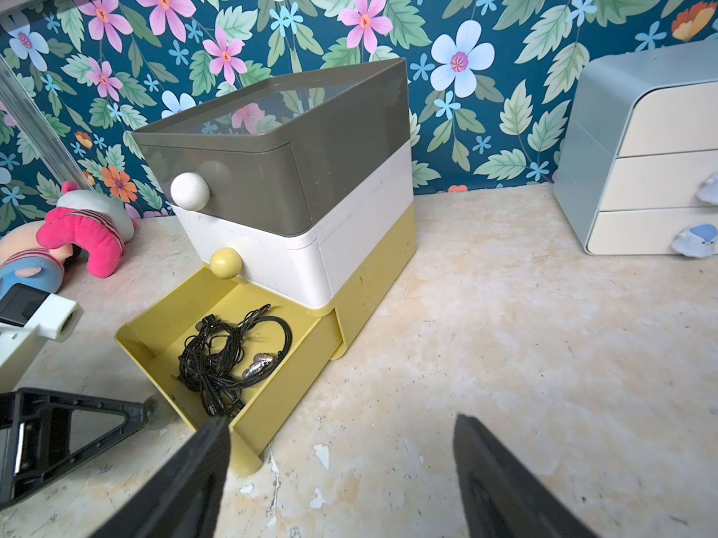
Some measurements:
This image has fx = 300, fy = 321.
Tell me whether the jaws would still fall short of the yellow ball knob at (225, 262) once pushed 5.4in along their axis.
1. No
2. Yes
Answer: 2. Yes
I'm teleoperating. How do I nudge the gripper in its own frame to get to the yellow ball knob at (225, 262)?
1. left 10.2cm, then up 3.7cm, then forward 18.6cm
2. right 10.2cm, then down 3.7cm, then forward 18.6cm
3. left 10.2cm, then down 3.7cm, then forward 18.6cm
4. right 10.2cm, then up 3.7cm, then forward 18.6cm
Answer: 3. left 10.2cm, then down 3.7cm, then forward 18.6cm
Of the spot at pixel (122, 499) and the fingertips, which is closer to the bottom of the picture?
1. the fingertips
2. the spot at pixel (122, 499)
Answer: 2. the spot at pixel (122, 499)
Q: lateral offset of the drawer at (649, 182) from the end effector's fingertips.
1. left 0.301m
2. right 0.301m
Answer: 2. right 0.301m
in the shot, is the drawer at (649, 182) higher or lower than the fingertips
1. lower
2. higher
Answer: 2. higher
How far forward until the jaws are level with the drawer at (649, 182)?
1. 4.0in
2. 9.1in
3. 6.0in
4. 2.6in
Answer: 2. 9.1in
